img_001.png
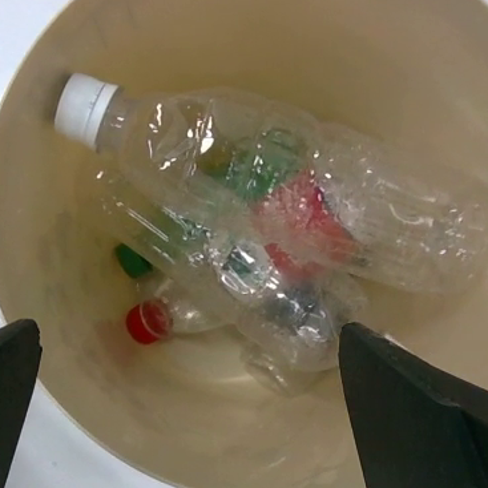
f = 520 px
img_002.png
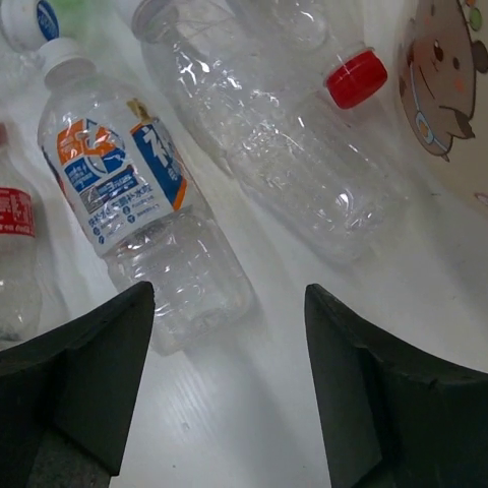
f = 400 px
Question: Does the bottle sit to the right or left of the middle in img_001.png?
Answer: Right

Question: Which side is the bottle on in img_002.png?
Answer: Left

